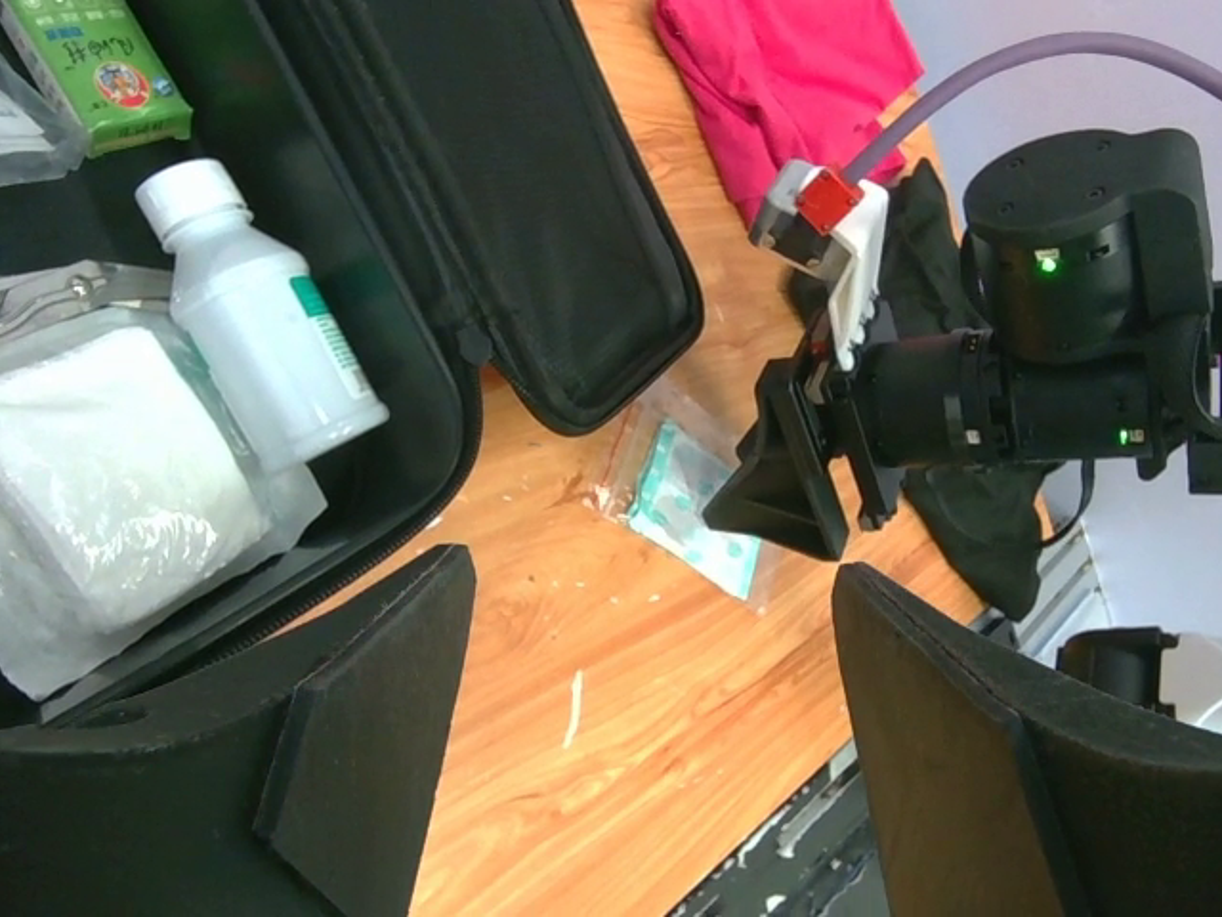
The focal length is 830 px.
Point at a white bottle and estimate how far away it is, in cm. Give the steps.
Pixel: (252, 316)
Edge pixels: (172, 167), (326, 449)
Apparent span = sqrt((326 - 172)**2 + (449 - 167)**2) = 321 px
Actual span ~ 9.9 cm
Distance = focal length * actual span / apparent span = 830 * 9.9 / 321 = 25.6 cm
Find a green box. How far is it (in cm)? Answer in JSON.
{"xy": [83, 46], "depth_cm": 25.7}
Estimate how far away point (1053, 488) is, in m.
0.785
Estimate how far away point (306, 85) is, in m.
0.255
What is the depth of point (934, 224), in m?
0.632
